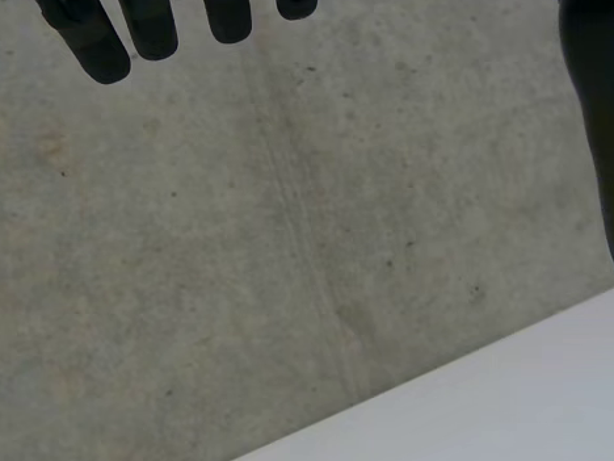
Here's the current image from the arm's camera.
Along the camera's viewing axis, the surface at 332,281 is 65 centimeters out.
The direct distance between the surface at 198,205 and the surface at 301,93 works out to 19 centimeters.
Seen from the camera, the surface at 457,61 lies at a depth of 72 centimeters.
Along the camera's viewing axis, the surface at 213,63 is 62 centimeters out.
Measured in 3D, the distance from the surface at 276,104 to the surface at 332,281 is 23 centimeters.
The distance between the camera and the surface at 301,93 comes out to 65 centimeters.
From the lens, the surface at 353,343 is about 66 centimeters away.
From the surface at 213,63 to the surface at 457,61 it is 34 centimeters.
